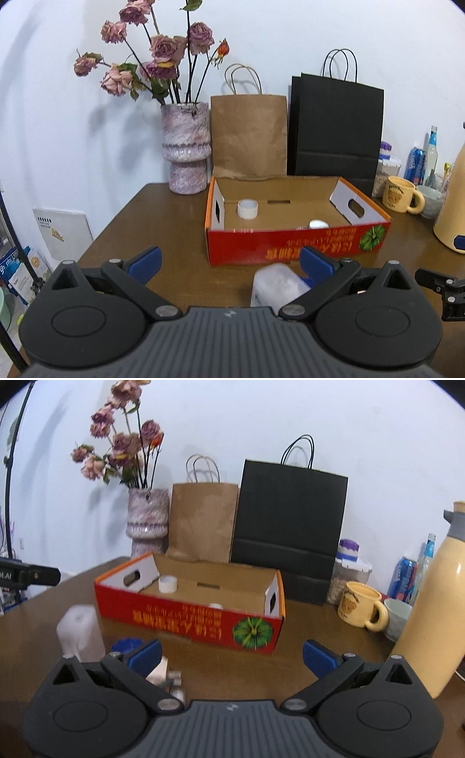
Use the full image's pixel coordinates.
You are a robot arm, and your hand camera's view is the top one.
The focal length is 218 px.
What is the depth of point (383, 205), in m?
0.520
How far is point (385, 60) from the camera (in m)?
0.478
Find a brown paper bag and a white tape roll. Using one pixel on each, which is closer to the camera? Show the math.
Brown paper bag: at (248, 135), depth: about 55.4 cm
White tape roll: at (248, 209), depth: about 45.3 cm
Depths: 45.3 < 55.4
Answer: white tape roll
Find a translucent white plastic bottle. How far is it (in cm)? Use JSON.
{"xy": [276, 286], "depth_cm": 19.1}
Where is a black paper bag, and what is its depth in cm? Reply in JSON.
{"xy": [334, 131], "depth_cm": 49.2}
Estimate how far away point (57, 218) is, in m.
0.771
